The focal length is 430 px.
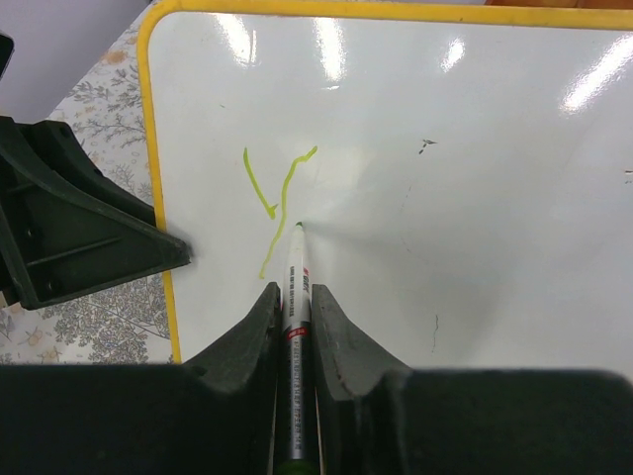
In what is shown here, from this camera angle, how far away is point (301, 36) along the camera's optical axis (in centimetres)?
17.3

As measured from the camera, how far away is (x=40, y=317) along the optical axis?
0.404 m

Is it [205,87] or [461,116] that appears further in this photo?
[205,87]

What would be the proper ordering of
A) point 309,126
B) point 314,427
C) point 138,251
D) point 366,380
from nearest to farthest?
point 366,380 < point 314,427 < point 309,126 < point 138,251

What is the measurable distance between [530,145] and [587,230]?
0.041 m

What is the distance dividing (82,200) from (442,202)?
0.572 ft

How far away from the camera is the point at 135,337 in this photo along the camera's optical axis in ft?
1.244

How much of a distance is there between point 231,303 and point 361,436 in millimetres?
201

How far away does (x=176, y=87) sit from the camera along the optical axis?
0.196m

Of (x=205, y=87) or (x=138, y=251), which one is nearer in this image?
(x=205, y=87)

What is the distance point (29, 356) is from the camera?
385 mm

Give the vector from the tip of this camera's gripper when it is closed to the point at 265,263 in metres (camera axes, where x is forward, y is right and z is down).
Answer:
(0.074, -0.020, -0.006)

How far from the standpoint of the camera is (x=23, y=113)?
57.4cm

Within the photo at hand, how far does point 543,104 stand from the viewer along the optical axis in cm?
15.9

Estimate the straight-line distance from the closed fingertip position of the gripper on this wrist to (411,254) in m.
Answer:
0.070

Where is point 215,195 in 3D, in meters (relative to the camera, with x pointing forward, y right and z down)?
(0.214, -0.051, -0.021)

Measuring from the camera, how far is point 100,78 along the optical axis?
1.896 ft

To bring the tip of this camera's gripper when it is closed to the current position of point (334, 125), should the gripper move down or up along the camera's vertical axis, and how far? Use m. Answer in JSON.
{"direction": "up", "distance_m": 0.068}

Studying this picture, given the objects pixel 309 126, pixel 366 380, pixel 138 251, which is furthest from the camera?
pixel 138 251

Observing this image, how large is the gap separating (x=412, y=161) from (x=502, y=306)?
7.8 cm

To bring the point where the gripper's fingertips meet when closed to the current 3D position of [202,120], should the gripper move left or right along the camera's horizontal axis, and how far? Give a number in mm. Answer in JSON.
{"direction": "left", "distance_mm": 47}

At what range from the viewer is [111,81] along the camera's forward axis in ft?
1.873

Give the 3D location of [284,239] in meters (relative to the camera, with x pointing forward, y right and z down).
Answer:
(0.213, -0.016, 0.001)

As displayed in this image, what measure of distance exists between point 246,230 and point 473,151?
11.2 centimetres

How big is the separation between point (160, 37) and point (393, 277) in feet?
0.500

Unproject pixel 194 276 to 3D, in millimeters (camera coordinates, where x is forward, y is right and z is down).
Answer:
(241, -70, 22)

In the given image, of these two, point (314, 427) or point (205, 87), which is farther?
point (205, 87)
